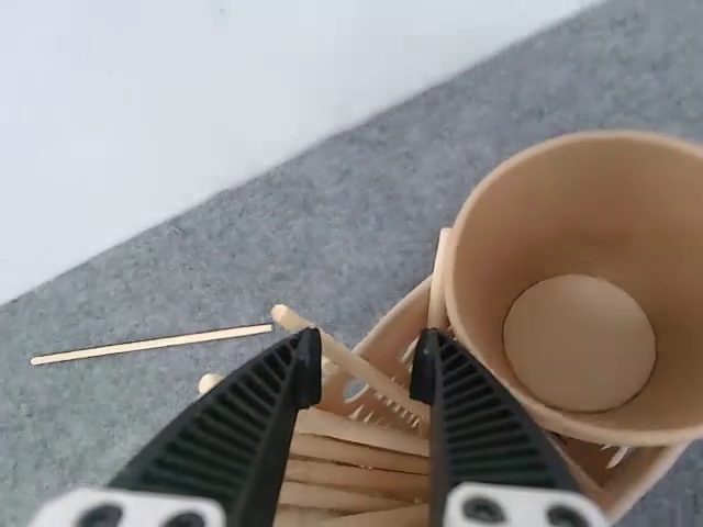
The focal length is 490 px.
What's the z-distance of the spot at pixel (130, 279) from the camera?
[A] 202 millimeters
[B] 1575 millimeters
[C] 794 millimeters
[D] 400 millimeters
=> D
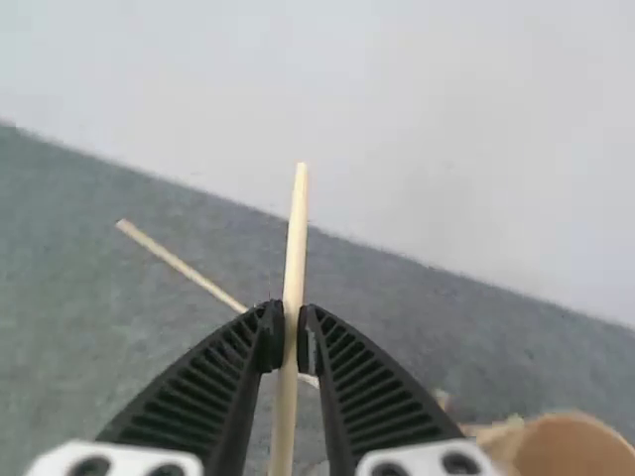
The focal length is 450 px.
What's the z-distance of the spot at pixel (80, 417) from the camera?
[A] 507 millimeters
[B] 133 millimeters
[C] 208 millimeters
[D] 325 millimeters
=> D
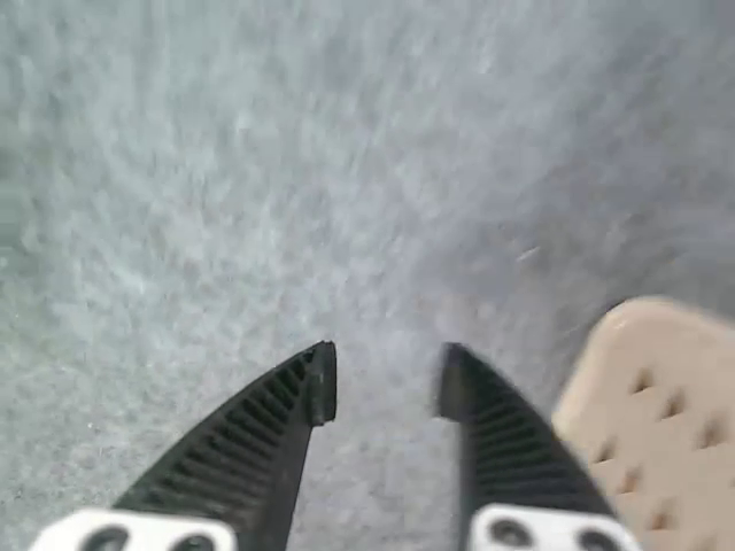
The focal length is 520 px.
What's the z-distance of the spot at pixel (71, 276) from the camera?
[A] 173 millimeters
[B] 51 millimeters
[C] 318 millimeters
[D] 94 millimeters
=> A
